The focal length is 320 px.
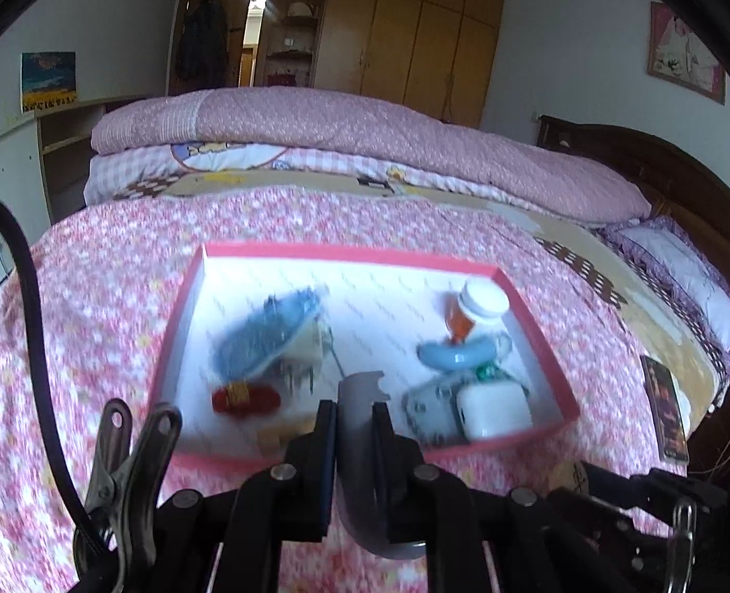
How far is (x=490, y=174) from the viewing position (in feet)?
2.575

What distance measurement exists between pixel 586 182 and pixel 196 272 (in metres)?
1.271

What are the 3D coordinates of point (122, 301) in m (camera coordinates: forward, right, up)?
(0.214, -0.205, 0.002)

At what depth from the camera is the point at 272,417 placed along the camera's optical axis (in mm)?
172

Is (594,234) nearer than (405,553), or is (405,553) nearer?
(405,553)

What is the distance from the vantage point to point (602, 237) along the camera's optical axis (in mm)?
984

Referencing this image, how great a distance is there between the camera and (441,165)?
747 millimetres

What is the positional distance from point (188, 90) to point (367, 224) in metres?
3.156

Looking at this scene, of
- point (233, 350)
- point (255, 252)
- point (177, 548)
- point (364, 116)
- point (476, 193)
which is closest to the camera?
point (177, 548)

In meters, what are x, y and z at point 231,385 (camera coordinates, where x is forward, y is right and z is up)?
(0.164, -0.076, -0.050)

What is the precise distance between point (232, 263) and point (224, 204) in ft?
0.578

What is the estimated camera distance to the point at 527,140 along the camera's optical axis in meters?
2.088

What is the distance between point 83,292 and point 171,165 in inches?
19.83

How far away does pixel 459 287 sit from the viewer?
12.24 inches

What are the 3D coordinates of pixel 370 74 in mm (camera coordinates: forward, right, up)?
(2296, 80, 1955)

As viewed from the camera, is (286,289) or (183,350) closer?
(183,350)

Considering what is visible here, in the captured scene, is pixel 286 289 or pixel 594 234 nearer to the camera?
pixel 286 289

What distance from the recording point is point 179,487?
0.126 meters

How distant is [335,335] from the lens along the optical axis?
0.232 meters

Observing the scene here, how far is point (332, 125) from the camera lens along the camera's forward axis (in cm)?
65.1

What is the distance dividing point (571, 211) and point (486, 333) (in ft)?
3.198

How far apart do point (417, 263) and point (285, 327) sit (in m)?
0.154

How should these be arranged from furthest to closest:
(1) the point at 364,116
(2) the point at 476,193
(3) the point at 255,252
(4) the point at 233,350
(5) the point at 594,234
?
(5) the point at 594,234
(2) the point at 476,193
(1) the point at 364,116
(3) the point at 255,252
(4) the point at 233,350
